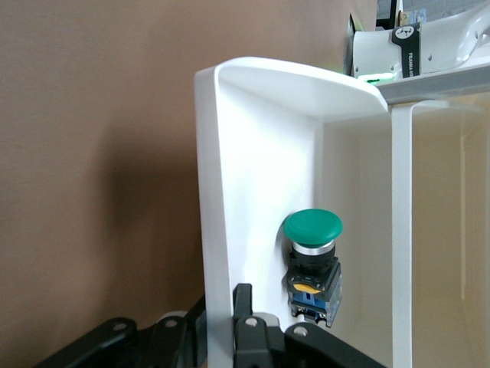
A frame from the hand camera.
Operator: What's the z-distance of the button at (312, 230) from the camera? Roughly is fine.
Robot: ~0.20 m
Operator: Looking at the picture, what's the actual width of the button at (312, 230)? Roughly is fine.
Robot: ~0.04 m
